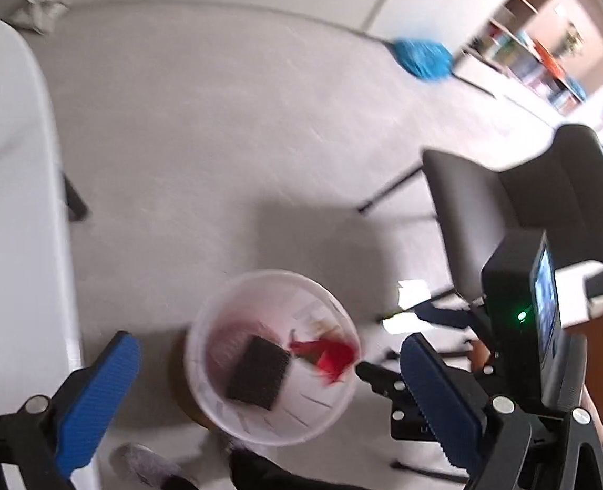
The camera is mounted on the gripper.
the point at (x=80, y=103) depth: 95cm
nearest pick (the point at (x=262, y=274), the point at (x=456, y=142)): the point at (x=262, y=274)
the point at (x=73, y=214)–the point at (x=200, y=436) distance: 77cm
